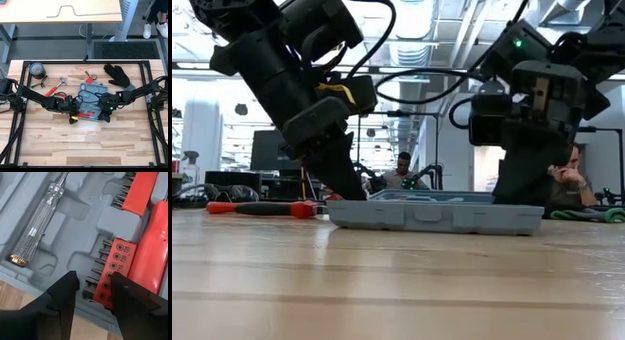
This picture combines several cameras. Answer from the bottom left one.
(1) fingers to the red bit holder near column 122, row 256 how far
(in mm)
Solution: approx. 24 mm
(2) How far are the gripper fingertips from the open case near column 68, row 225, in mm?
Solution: approx. 49 mm
